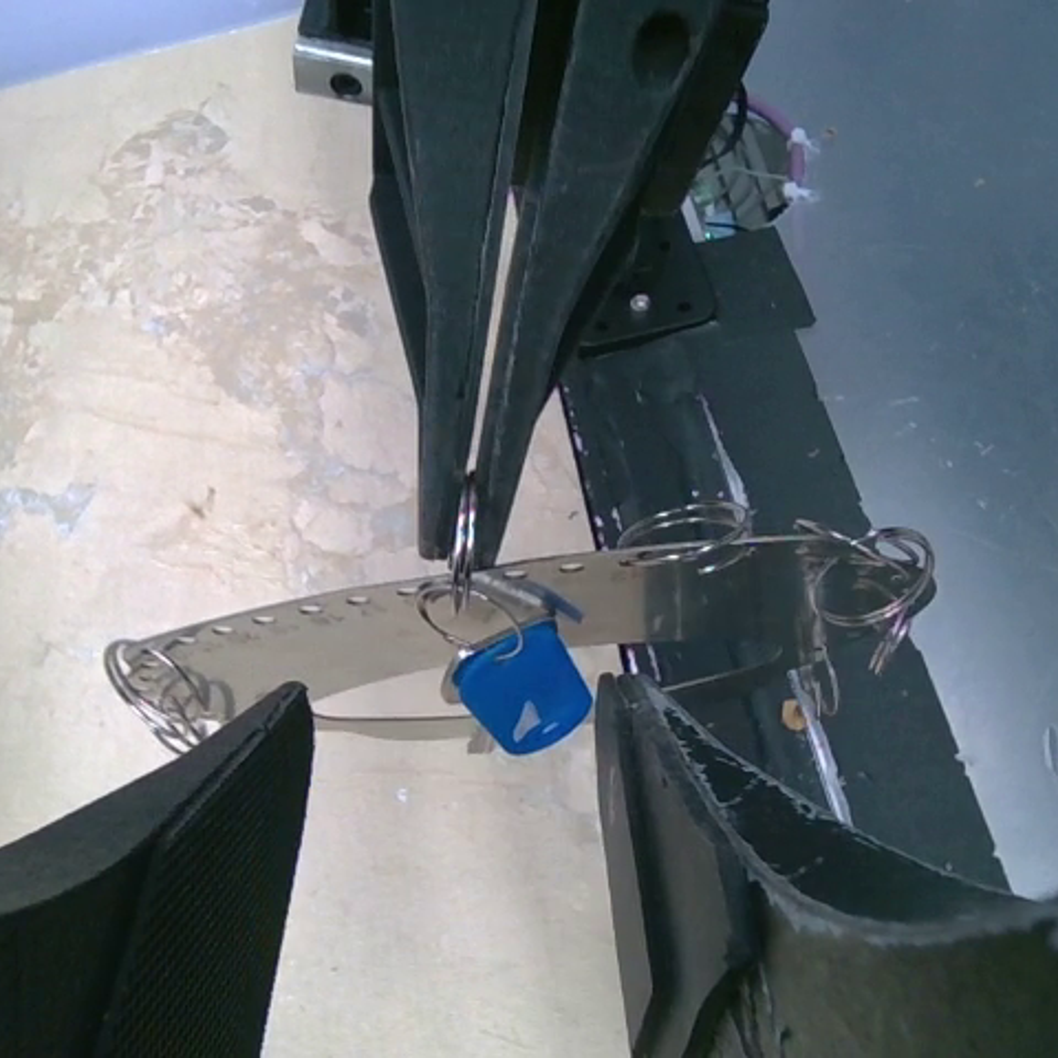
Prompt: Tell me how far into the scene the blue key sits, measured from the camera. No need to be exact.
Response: around 156 mm

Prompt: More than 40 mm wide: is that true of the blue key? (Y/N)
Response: N

